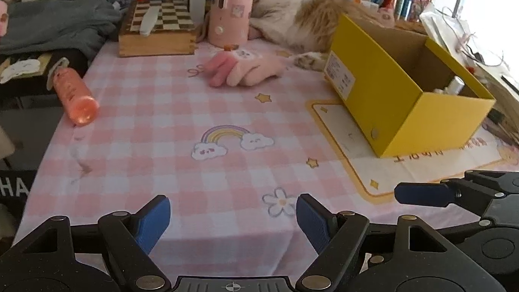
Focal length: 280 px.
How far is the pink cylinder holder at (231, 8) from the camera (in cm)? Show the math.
Actual size ≈ 8.1 cm
Opposite edges: (210, 6), (251, 11)
Apparent size = √((251 − 210)² + (11 − 6)²) = 41 px
Distance = focal length × actual size / apparent size = 280 × 8.1 / 41 = 55.3 cm
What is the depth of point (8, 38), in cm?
43.8
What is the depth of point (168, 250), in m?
0.238
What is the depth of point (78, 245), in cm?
8.2
